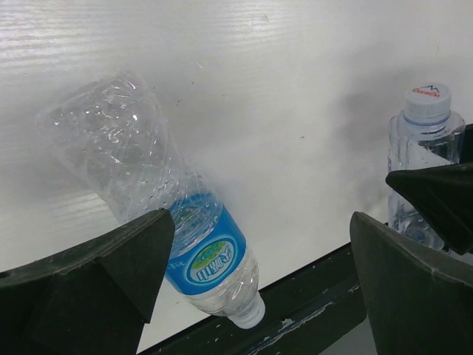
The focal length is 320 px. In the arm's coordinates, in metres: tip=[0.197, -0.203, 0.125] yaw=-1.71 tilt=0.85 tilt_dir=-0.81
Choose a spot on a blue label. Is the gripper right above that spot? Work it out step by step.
Blue label: pixel (197, 270)
Going straight down, the gripper lands at: (181, 173)
Offset right in the image ≈ -0.009 m (measured parallel to the ground, though from here the point appears right of the landing spot)
Offset up in the image ≈ -0.055 m
Image right, in the arm's axes = (cos(yaw), sin(yaw)) = (cos(-1.71), sin(-1.71)) = (-0.139, -0.990)
Image up, in the arm's axes = (-sin(yaw), cos(yaw)) = (0.990, -0.139)
Move = offset right × image right + offset up × image up = -0.009 × (-0.139, -0.990) + (-0.055) × (0.990, -0.139) = (-0.053, 0.017) m
Target = tip + move = (0.197, -0.203) + (-0.053, 0.017) = (0.144, -0.186) m
Length of the move = √((-0.053)² + 0.017²) = 0.056 m
Lined up (within 0.02 m)? 0.056 ≥ 0.02, so no
